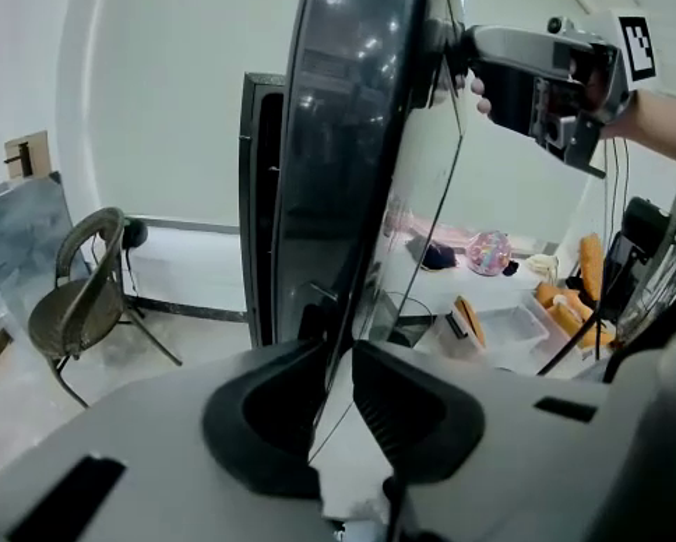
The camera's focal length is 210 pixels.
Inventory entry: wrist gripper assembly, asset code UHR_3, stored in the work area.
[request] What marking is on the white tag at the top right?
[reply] It has a black and white square pattern, like a fiducial marker.
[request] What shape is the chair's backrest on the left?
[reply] The backrest is a rounded, curved arch.
[request] Can you tell if point (482, 120) is closer to the camera than point (499, 326)? Reply YES or NO.
[reply] YES.
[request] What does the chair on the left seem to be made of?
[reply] Woven wicker or rattan
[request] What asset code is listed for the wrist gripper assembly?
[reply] The asset code listed is UHR_3.
[request] Depth estimate for point (176, 296), please.
[reply] 0.913 m.
[request] Out of the spot at (359, 125) and point (488, 152), which is closer in?
[reply] The spot at (359, 125).
